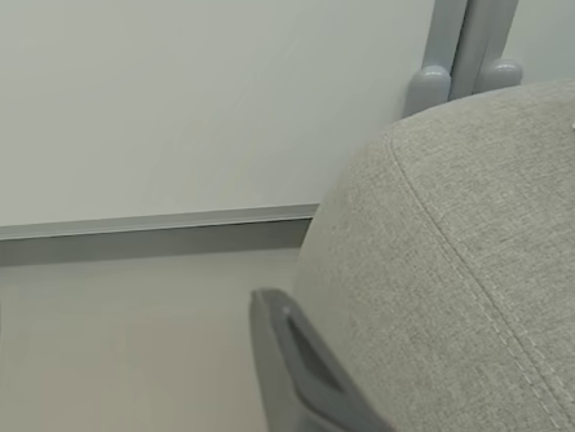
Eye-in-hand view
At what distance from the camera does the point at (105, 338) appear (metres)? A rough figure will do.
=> 0.66 m.
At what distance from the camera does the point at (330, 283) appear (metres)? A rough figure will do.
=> 0.39 m.
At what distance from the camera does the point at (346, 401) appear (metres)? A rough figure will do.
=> 0.09 m.
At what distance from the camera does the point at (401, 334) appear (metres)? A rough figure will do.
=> 0.32 m.
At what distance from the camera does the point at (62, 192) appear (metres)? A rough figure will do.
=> 0.68 m.
